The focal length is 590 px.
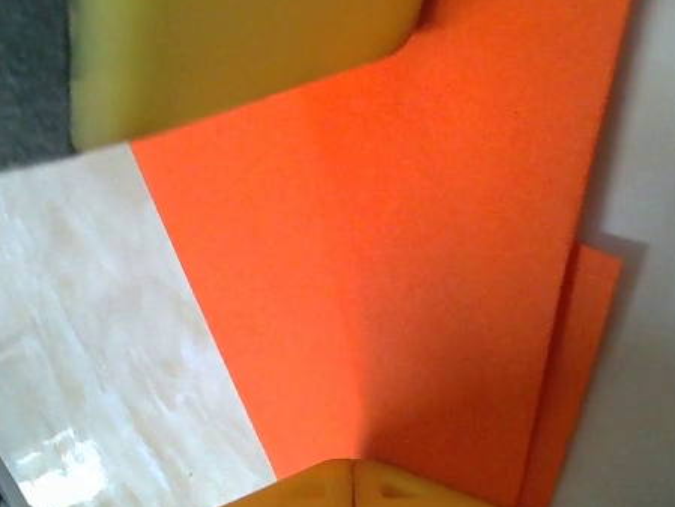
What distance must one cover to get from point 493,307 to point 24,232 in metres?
0.162

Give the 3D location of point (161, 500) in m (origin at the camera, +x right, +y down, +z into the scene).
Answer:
(-0.046, 0.064, 0.152)

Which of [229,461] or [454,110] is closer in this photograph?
[454,110]

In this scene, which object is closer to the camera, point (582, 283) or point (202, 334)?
point (582, 283)

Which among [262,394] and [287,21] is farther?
[262,394]

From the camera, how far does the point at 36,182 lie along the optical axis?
16.6cm

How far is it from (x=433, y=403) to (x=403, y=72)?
1.67 inches

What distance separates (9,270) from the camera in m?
0.201

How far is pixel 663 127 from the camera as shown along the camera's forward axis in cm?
5.3

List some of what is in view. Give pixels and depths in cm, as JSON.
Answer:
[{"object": "paper", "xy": [439, 247], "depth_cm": 7.2}]

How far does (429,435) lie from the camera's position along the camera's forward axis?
8.0cm

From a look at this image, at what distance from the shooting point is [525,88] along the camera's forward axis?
6.0 cm

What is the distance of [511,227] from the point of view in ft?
0.213

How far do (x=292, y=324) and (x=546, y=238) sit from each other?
47mm

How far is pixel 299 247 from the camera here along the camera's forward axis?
9.1 centimetres

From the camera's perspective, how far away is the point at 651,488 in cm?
6.1

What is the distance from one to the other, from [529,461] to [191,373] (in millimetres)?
78

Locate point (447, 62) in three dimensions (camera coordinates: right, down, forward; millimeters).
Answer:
(12, -21, 66)
